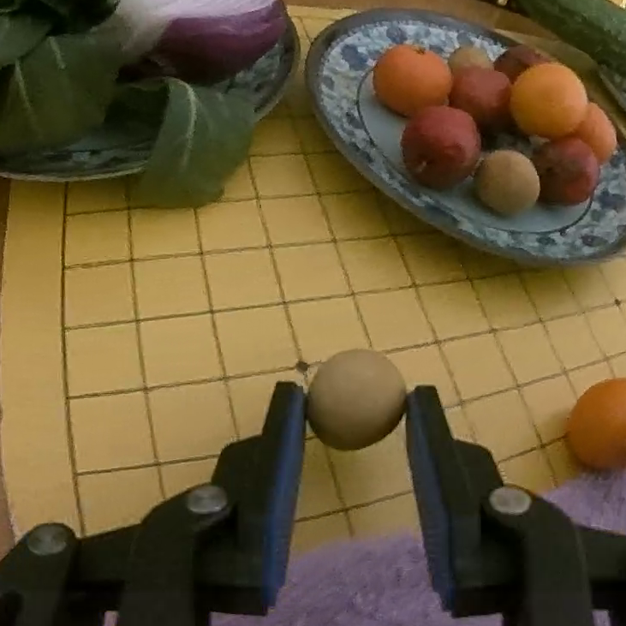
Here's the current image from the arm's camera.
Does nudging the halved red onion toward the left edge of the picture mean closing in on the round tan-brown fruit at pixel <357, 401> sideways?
No.
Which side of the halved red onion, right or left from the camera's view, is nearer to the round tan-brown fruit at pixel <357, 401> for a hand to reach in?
Right.
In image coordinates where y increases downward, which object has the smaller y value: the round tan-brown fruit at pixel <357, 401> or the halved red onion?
The halved red onion.
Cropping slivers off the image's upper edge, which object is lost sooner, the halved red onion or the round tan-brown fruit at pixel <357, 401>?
The halved red onion.
